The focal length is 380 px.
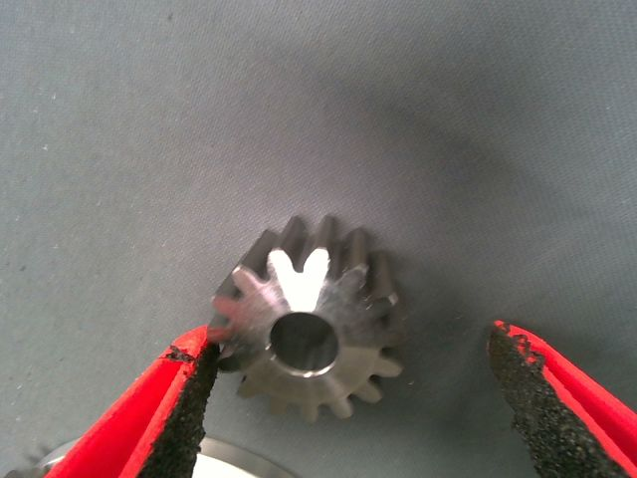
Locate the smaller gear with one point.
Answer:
[314, 322]

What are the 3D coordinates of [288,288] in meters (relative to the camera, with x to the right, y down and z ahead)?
(-0.007, 0.011, 0.075)

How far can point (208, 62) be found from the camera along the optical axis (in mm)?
85

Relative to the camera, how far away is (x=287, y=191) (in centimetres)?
9.3

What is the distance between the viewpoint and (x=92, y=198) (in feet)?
0.321

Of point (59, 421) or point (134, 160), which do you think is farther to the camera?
point (59, 421)

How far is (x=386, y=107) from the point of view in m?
0.085

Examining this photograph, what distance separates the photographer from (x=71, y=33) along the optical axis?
8.6 cm

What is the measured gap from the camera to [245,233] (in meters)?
0.097

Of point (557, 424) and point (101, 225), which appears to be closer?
point (557, 424)

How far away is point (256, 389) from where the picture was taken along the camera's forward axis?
3.28 inches

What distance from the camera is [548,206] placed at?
0.089 meters

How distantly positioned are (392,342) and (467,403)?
0.048 m

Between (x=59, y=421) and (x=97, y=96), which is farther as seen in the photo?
(x=59, y=421)

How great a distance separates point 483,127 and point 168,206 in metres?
0.078

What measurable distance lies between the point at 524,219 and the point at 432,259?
0.077 ft

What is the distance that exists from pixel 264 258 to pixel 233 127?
3.2 centimetres

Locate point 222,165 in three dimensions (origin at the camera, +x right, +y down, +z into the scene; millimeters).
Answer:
(-25, -16, 92)
